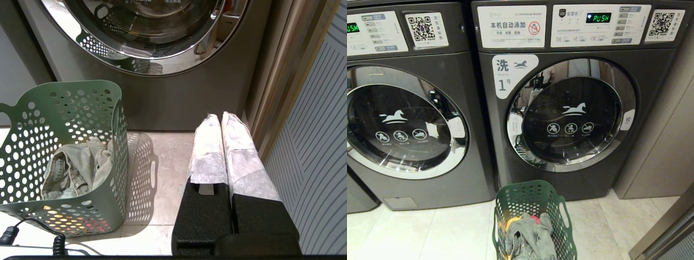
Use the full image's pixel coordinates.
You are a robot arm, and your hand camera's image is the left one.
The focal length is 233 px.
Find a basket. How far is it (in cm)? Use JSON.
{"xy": [77, 104], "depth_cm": 71.9}
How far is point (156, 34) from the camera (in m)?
0.593
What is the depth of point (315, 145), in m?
0.383
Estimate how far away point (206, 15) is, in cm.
57.1
